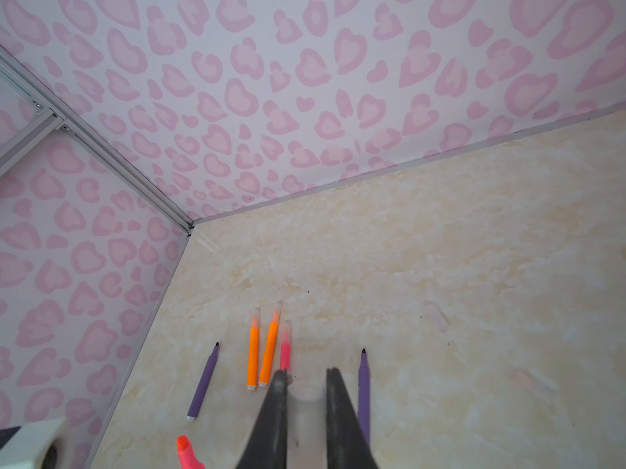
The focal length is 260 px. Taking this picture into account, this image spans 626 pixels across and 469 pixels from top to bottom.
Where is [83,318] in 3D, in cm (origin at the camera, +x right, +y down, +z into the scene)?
(-52.7, 18.2, 58.3)

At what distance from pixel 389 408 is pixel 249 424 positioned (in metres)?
0.220

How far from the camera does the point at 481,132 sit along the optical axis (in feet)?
1.769

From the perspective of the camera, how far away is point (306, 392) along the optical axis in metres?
0.081

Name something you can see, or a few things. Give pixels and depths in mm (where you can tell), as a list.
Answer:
- clear pen cap [307,409]
- marble table [436,317]: 383 mm

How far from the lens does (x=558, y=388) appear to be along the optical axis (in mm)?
297

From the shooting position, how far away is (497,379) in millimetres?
321

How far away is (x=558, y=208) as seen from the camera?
1.321 ft

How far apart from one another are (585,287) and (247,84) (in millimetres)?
605

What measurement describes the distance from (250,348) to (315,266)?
0.612 ft

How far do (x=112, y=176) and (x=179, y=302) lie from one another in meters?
0.369

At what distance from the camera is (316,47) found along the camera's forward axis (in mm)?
458

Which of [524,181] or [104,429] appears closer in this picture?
[524,181]

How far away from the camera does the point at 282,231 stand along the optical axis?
0.627 metres

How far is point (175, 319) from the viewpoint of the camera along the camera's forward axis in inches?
24.01

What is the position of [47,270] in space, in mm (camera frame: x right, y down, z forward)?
(-566, 72, 538)

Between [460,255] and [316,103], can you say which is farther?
[316,103]

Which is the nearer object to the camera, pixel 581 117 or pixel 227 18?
pixel 227 18
